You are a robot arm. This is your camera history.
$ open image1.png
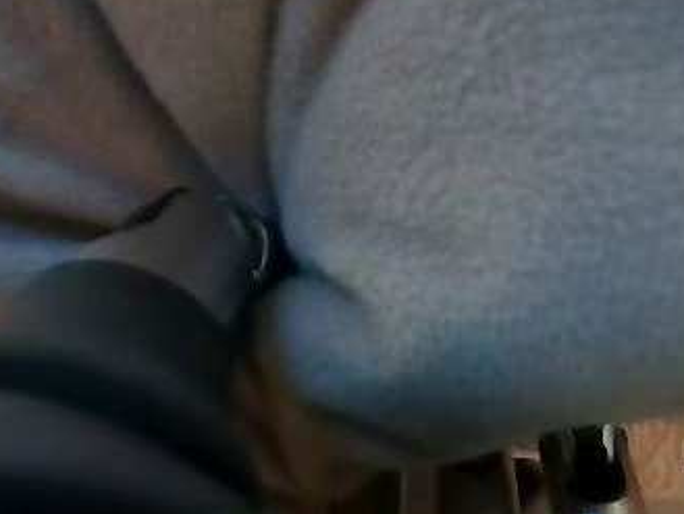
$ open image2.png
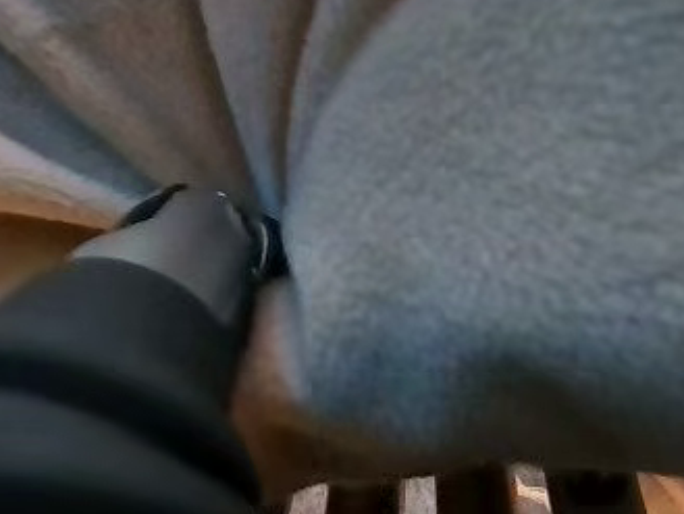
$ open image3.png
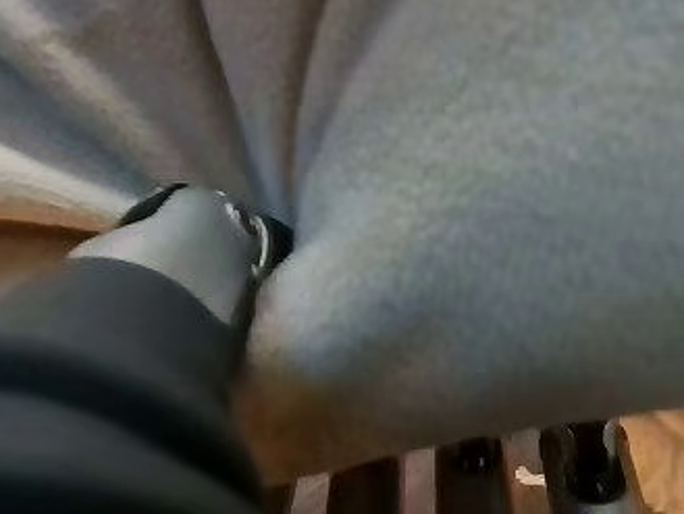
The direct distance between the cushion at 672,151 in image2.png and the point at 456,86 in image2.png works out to 2.4 cm.
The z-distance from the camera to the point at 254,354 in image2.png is 8.5 cm.
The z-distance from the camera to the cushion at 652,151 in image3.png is 6.2 cm.
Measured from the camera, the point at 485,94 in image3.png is 7.3 cm away.
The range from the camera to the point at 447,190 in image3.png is 7.4 cm.
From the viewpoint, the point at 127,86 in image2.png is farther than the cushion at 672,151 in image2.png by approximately 4.8 cm.
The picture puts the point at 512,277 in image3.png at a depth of 7.1 cm.
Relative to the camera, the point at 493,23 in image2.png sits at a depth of 6.9 cm.
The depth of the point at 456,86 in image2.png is 7.2 cm.
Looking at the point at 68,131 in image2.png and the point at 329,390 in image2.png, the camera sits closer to the point at 329,390 in image2.png.
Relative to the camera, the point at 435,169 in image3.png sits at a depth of 7.6 cm.
